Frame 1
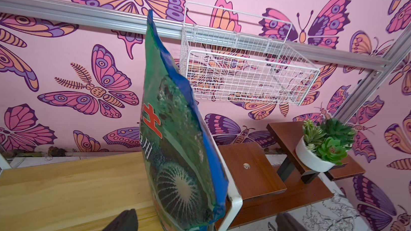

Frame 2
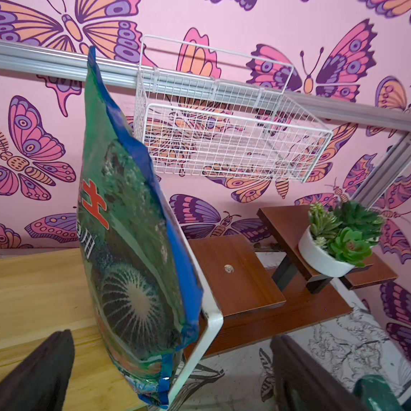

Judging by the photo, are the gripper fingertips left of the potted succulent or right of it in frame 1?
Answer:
left
